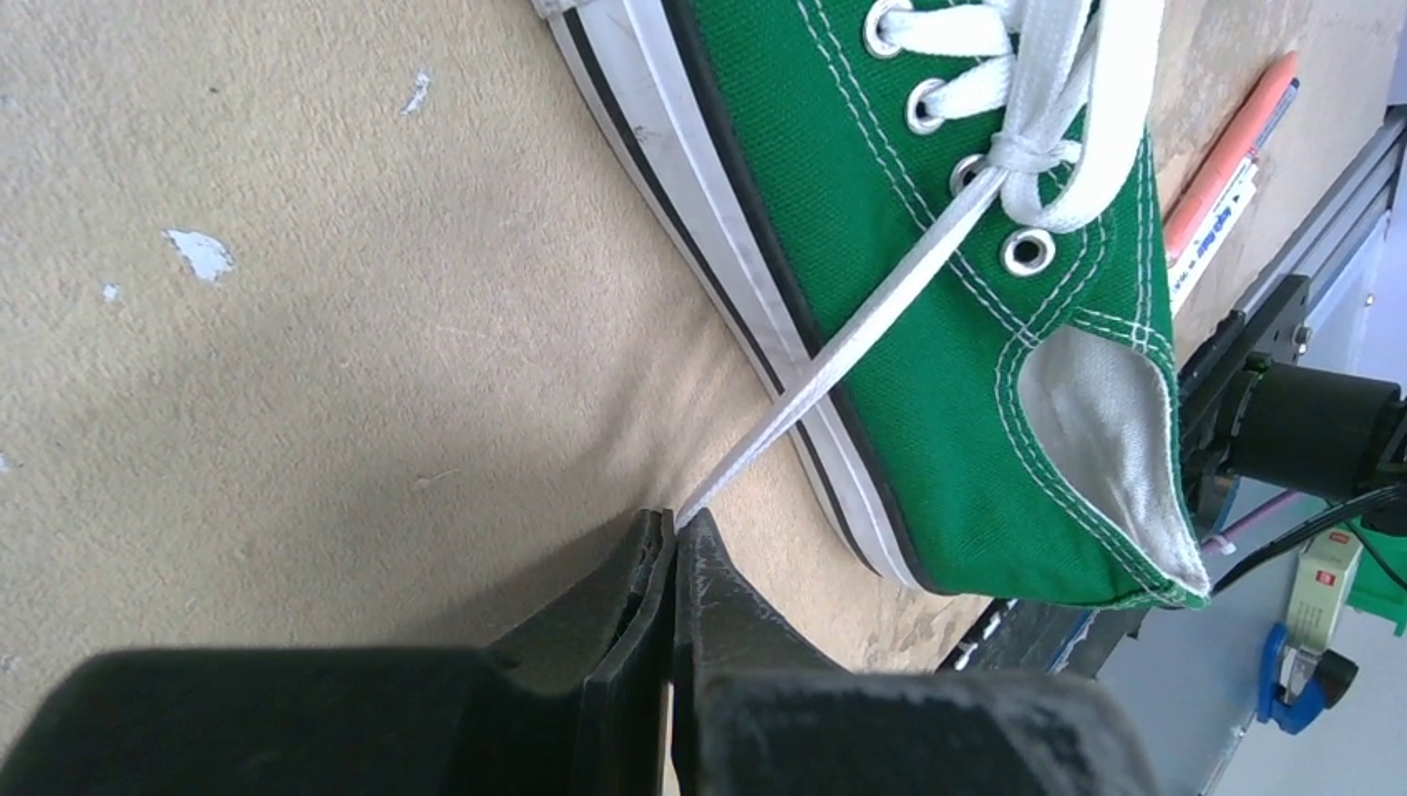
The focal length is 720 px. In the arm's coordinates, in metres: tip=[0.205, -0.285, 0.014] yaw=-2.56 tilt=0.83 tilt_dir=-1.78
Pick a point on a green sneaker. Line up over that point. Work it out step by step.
Green sneaker: pixel (886, 158)
Where the gripper would land: (658, 514)
Offset right in the image: about 0.023 m
Offset up in the image: about 0.073 m
Image right, in the arm's axes = (cos(yaw), sin(yaw)) = (cos(-2.56), sin(-2.56)) = (-0.836, -0.549)
Image up, in the arm's axes = (-sin(yaw), cos(yaw)) = (0.549, -0.836)
Move = offset right * image right + offset up * image up = 0.023 * (-0.836, -0.549) + 0.073 * (0.549, -0.836) = (0.021, -0.074) m
Target = tip + move = (0.205, -0.285) + (0.021, -0.074) = (0.226, -0.359) m
Length of the move = sqrt(0.021^2 + (-0.074)^2) = 0.077 m
Lined up before moving (within 0.02 m)? 0.077 >= 0.02, so no
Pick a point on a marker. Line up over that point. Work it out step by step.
Marker: pixel (1248, 131)
Where the gripper would land: (658, 514)
Offset right in the image: about 0.296 m
Offset up in the image: about 0.095 m
Image right, in the arm's axes = (cos(yaw), sin(yaw)) = (cos(-2.56), sin(-2.56)) = (-0.836, -0.549)
Image up, in the arm's axes = (-sin(yaw), cos(yaw)) = (0.549, -0.836)
Move = offset right * image right + offset up * image up = 0.296 * (-0.836, -0.549) + 0.095 * (0.549, -0.836) = (-0.195, -0.242) m
Target = tip + move = (0.205, -0.285) + (-0.195, -0.242) = (0.010, -0.527) m
Length of the move = sqrt((-0.195)^2 + (-0.242)^2) = 0.311 m
Lined up before moving (within 0.02 m)? 0.311 >= 0.02, so no
